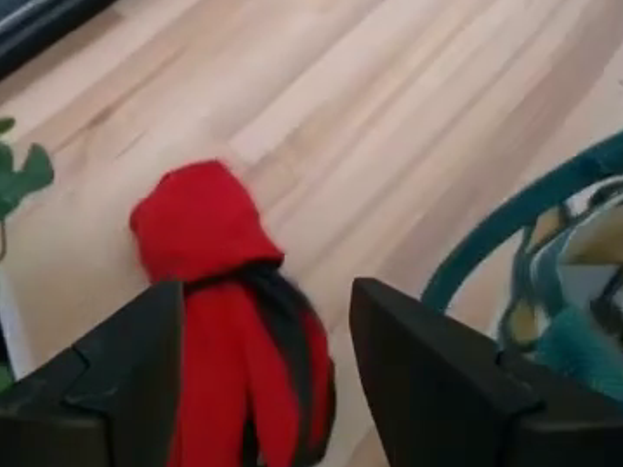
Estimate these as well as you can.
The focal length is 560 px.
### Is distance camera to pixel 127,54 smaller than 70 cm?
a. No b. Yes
b. Yes

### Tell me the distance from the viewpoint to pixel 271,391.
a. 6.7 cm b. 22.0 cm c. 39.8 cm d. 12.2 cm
b. 22.0 cm

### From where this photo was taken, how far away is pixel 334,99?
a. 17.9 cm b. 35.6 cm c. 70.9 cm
b. 35.6 cm

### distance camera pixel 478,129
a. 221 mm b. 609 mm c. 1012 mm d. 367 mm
d. 367 mm

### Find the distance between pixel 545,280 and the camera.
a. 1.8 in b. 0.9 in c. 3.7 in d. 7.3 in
d. 7.3 in

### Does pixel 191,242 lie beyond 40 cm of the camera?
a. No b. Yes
a. No

